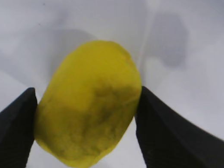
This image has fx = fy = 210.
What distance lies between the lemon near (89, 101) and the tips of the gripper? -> About 1.1 inches
